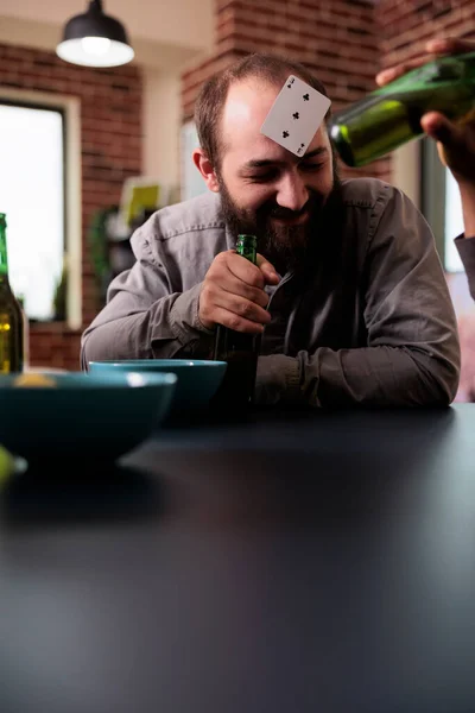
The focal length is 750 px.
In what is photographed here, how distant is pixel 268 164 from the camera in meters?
1.50

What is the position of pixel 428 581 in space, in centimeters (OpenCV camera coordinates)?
(9, 11, 36)

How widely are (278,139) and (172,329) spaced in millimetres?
363

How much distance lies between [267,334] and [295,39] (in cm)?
378

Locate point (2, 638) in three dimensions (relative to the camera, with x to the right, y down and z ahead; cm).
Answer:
(-9, 11, 30)

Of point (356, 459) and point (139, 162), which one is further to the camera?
point (139, 162)

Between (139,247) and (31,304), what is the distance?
4.08 m

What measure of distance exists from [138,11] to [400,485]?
181 inches

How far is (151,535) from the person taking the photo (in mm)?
443

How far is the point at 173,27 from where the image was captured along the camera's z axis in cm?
466

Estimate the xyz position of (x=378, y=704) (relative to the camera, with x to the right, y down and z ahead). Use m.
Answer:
(0.05, 0.11, 0.25)

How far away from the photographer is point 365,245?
4.95 ft

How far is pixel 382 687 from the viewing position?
26 cm

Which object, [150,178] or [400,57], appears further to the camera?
[150,178]

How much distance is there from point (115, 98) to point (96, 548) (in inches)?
228

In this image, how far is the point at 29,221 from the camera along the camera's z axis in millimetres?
5562

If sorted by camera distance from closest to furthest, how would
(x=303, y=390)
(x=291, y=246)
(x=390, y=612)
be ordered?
(x=390, y=612), (x=303, y=390), (x=291, y=246)

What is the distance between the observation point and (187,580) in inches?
14.4

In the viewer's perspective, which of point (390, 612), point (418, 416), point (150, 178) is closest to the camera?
point (390, 612)

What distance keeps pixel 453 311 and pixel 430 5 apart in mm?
3563

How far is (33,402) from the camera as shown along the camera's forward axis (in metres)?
0.55

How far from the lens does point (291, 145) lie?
126 cm

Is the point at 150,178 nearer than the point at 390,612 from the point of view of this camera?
No
